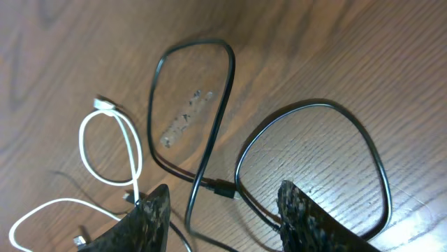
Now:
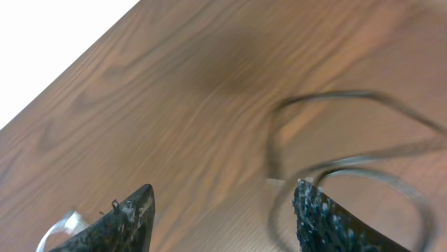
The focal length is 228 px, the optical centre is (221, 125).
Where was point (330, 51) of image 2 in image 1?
out of view
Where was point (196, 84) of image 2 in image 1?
out of view
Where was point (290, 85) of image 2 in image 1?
out of view
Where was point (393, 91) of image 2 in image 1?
out of view
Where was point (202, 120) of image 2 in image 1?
out of view
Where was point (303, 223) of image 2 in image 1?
on the gripper
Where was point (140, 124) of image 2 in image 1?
out of view
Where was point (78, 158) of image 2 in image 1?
[91, 23]
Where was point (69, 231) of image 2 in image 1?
[105, 118]
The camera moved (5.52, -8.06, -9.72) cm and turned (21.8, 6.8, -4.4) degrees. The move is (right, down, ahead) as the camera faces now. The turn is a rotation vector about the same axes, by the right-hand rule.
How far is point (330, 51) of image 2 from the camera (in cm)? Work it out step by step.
Match in image 1: out of view, so can't triangulate
Estimated depth: about 31.0 cm
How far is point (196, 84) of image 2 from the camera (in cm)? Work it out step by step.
Match in image 1: out of view, so can't triangulate
Estimated depth: about 34.4 cm
